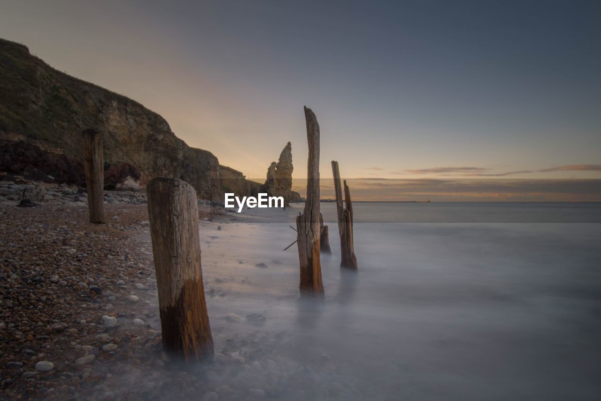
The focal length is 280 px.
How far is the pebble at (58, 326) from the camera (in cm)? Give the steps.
Opposite edges: (50, 328), (67, 325)
Real span ~ 16.1 cm
Span in the image = sqrt((67 - 50)**2 + (328 - 325)**2) = 17 px
Distance = focal length * real span / span in the image = 280 * 16.1 / 17 = 265.2 cm
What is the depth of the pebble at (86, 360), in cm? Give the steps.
Opposite edges: (75, 362), (95, 357)
Real span ~ 17.1 cm
Span in the image = sqrt((95 - 75)**2 + (362 - 357)**2) = 21 px
Distance = focal length * real span / span in the image = 280 * 17.1 / 21 = 228.0 cm
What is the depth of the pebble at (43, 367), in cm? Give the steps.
Opposite edges: (34, 366), (54, 366)
Real span ~ 15.4 cm
Span in the image = 54 - 34 = 20 px
Distance = focal length * real span / span in the image = 280 * 15.4 / 20 = 215.6 cm
